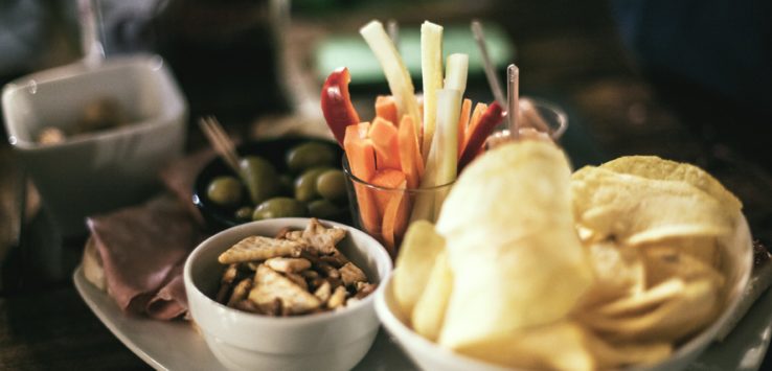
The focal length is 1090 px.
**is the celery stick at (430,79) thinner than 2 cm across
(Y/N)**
Y

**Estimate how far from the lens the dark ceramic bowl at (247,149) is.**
66.0 cm

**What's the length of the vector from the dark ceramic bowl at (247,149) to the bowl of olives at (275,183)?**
5.1 cm

